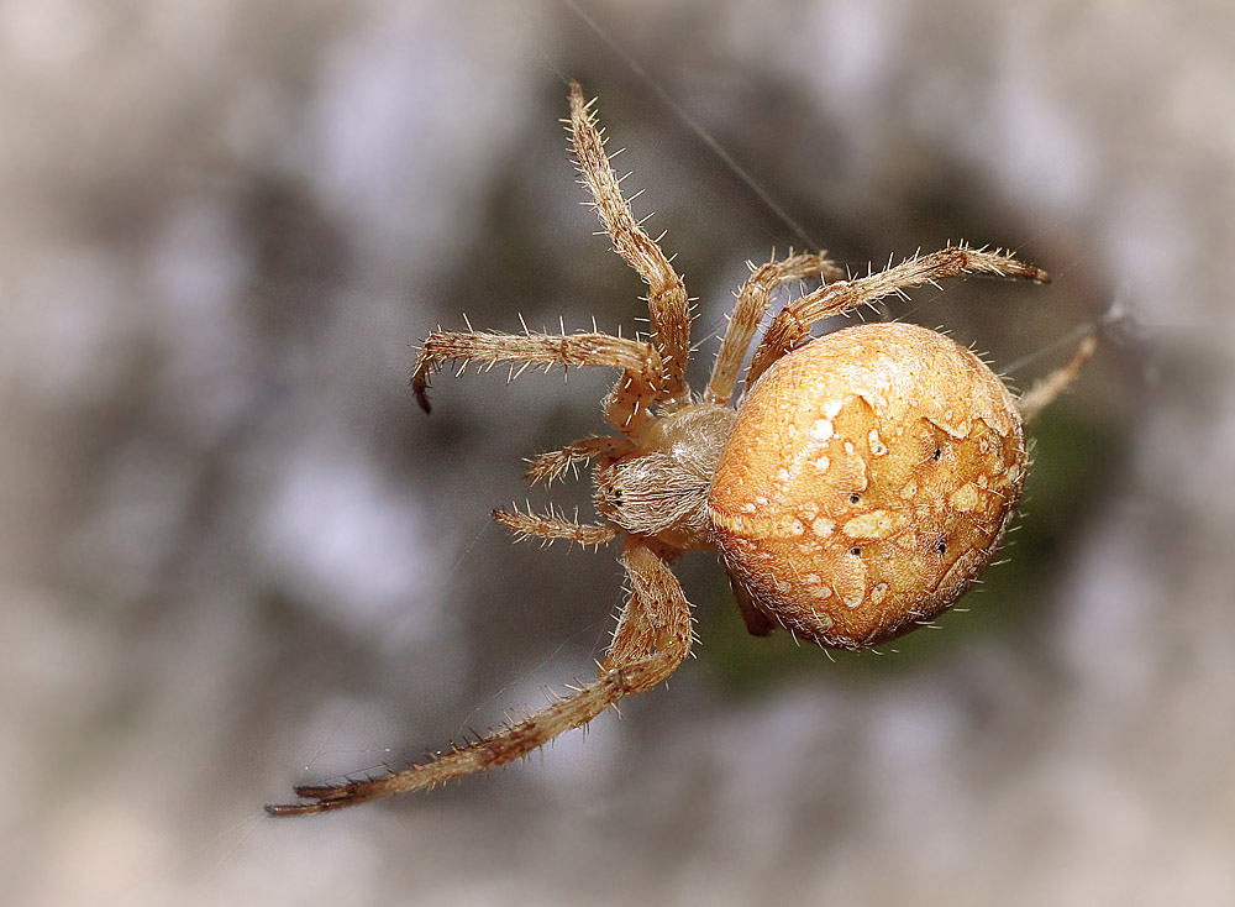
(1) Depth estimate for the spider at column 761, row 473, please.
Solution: 0.042 m
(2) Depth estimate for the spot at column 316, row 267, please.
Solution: 0.051 m
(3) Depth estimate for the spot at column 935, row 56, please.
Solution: 0.051 m
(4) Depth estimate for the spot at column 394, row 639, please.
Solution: 0.051 m
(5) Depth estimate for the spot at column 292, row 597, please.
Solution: 0.051 m
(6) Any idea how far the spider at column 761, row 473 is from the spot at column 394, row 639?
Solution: 0.018 m
